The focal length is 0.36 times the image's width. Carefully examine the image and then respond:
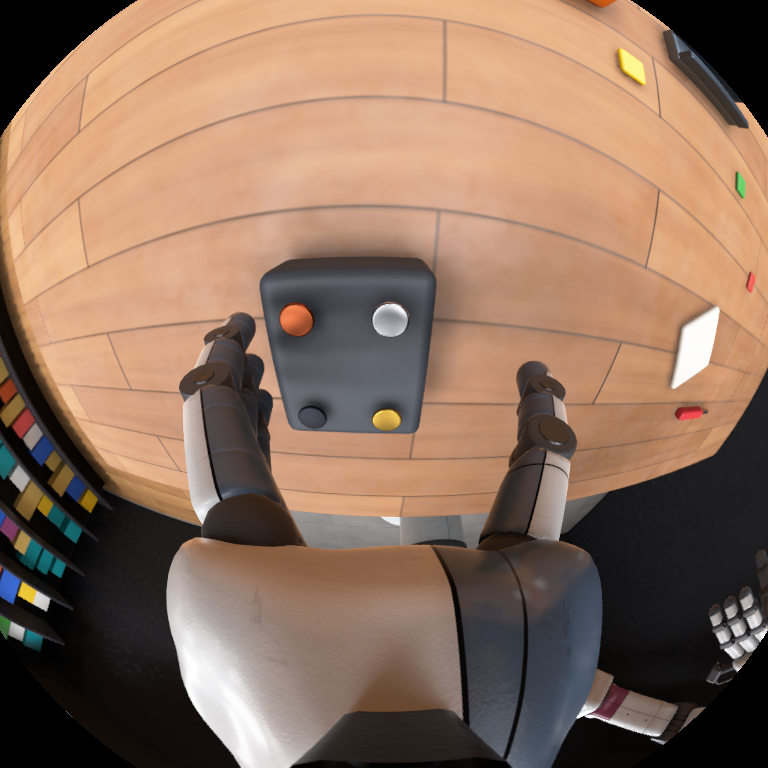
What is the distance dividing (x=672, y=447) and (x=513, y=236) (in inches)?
22.03

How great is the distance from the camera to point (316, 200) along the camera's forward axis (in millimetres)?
147

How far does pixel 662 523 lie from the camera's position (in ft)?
3.952

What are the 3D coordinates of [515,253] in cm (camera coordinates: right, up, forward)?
(9.3, 9.3, 16.5)

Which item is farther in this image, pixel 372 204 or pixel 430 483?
pixel 430 483

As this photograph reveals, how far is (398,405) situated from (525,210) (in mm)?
164

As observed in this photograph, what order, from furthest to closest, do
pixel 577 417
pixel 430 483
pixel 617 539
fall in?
pixel 617 539 → pixel 430 483 → pixel 577 417

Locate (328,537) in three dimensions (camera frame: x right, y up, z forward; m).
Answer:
(-0.517, -1.431, 2.258)

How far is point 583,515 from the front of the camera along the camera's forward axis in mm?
2264

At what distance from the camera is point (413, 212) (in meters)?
0.153

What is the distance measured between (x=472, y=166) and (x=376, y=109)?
0.072m

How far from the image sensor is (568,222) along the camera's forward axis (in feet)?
0.479

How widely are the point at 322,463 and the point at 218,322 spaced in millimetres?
187

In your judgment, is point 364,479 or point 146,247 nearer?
point 146,247

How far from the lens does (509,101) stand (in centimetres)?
9.8

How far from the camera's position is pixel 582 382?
9.06 inches

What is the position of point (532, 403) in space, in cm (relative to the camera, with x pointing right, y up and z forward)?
(6.2, -0.8, 10.3)

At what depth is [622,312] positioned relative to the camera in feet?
0.600

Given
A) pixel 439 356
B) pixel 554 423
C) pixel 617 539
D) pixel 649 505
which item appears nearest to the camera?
pixel 554 423

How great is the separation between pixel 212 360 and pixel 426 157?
0.166 metres

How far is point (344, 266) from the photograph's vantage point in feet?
0.450

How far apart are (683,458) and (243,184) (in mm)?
897
